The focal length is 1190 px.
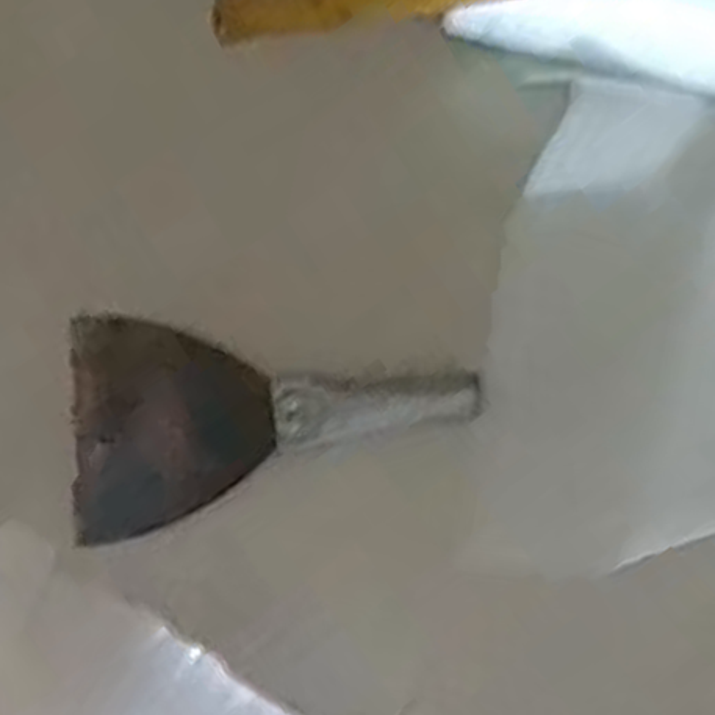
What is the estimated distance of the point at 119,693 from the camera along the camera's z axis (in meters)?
0.475

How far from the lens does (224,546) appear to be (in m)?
0.596

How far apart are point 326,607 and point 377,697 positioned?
5.0cm

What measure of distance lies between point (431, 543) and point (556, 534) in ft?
0.202

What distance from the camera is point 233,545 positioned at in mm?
596

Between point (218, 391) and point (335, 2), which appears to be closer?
point (335, 2)

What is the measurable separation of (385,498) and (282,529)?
55mm

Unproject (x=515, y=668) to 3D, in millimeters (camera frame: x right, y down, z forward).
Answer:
(78, 153, 588)

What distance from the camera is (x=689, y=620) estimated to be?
1.898ft

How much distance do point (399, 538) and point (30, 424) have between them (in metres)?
0.194

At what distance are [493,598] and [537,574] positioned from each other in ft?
0.080

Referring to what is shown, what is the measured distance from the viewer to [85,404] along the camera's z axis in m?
0.614

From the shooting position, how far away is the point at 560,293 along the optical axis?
636 mm

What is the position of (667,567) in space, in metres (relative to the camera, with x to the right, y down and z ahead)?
(0.149, 0.101, 0.581)

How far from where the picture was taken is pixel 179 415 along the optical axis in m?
0.614

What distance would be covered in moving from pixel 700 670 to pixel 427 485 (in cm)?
15.6

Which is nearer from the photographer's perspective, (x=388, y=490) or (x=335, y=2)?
(x=335, y=2)

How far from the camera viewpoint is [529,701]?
23.06 inches

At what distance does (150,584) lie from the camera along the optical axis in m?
0.587

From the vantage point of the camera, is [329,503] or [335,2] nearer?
[335,2]

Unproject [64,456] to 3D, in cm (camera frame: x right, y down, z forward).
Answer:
(-14.9, 5.0, 59.8)
